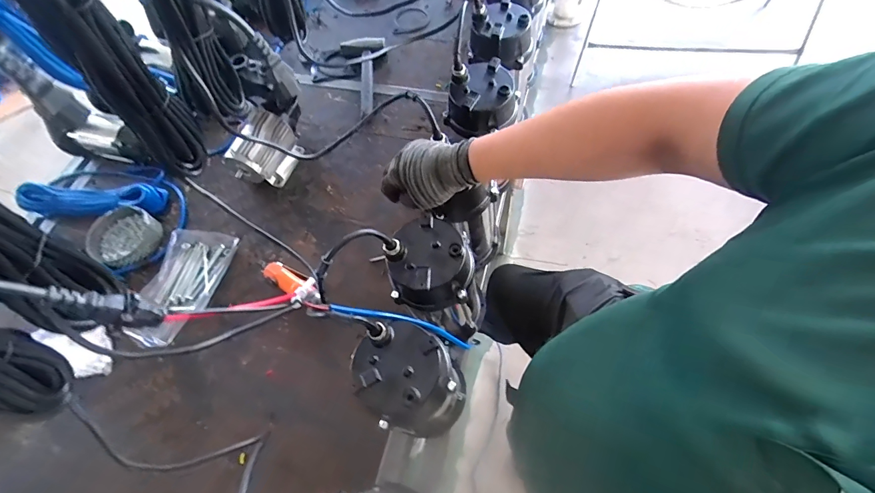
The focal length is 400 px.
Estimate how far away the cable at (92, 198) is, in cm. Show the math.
Opposite edges: (15, 199), (168, 200)
Real span: about 35.4 cm
Span in pixels = sqrt((168 - 15)^2 + (200 - 199)^2) = 153 px
Depth = focal length * real span / span in pixels = 400 * 35.4 / 153 = 92.5 cm
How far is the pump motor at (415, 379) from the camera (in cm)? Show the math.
Opposite edges: (408, 322), (408, 433)
Real span: about 13.8 cm
Span in pixels = 433 - 322 = 111 px
Depth = focal length * real span / span in pixels = 400 * 13.8 / 111 = 49.7 cm
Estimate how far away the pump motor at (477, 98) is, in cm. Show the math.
Opposite edges: (480, 62), (480, 135)
Real span: about 12.8 cm
Span in pixels = 135 - 62 = 73 px
Depth = focal length * real span / span in pixels = 400 * 12.8 / 73 = 70.1 cm
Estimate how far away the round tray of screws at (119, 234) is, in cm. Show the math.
Opposite edges: (85, 237), (164, 237)
Real span: about 17.2 cm
Span in pixels = 164 - 85 = 79 px
Depth = focal length * real span / span in pixels = 400 * 17.2 / 79 = 87.1 cm
